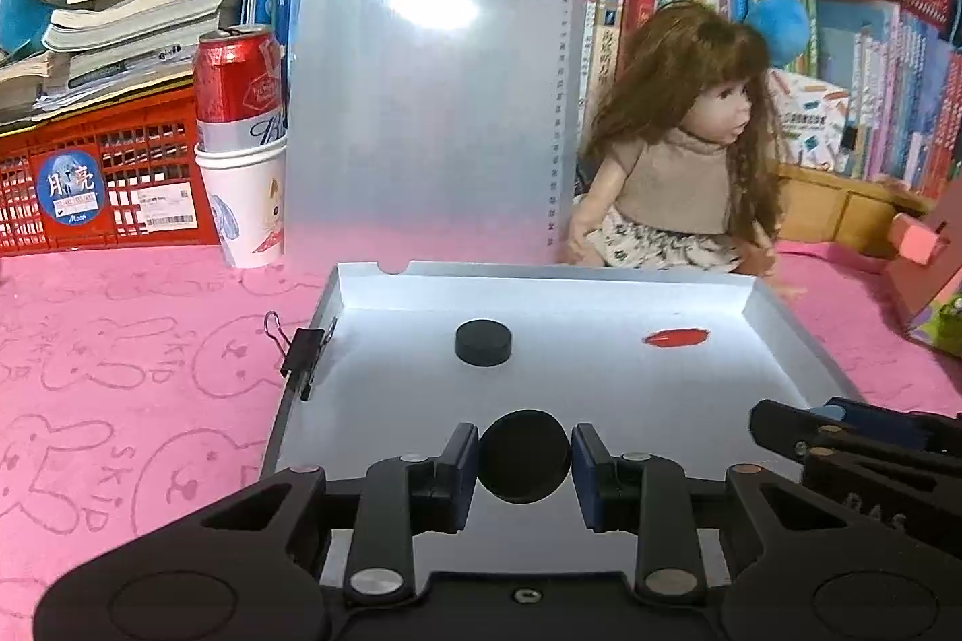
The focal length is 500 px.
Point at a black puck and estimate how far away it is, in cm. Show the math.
Location: (483, 341)
Edges: (455, 343), (511, 343)
Apparent size = 511 - 455 = 56 px
Real size ≈ 3.1 cm
Distance from the camera = focal length · real size / apparent size = 500 · 3.1 / 56 = 27.7 cm
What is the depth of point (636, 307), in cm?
33.7
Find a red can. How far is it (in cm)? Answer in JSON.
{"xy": [236, 62], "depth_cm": 25.6}
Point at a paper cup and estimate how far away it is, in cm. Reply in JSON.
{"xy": [244, 183], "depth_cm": 30.8}
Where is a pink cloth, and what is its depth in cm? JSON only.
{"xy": [135, 378], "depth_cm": 23.1}
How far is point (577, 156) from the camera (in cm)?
39.1
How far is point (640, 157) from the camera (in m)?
0.37
